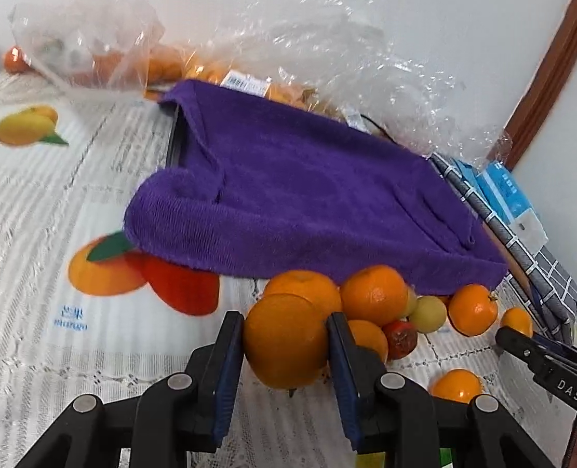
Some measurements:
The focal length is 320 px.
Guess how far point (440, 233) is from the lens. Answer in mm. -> Close to 321 mm.
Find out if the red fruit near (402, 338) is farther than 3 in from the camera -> Yes.
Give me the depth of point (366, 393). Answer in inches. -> I'd say 2.8 in.
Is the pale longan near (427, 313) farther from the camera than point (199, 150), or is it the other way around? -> Point (199, 150) is more distant.
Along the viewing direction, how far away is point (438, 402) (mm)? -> Around 70 mm.
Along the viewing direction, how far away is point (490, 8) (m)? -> 0.415 m.
